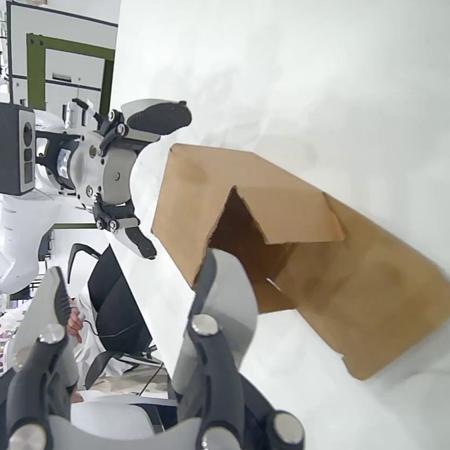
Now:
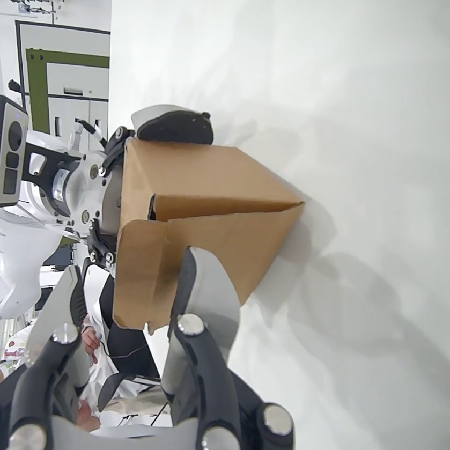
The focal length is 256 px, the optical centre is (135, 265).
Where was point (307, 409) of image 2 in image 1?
[288, 333]
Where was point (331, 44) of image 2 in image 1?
[315, 73]
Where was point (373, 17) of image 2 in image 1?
[344, 59]
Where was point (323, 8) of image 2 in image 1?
[312, 46]
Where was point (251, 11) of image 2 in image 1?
[258, 38]
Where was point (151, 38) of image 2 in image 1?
[164, 41]
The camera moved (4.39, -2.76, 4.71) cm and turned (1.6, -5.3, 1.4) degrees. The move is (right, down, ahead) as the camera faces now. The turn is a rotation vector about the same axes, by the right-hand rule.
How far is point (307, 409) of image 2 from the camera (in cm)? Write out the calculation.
Match in image 1: (288, 333)
Lens distortion: too large to triangulate
Estimated depth ≈ 14.5 cm
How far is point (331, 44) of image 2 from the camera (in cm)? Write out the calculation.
Match in image 1: (315, 73)
Lens distortion: too large to triangulate
Estimated depth ≈ 10.8 cm
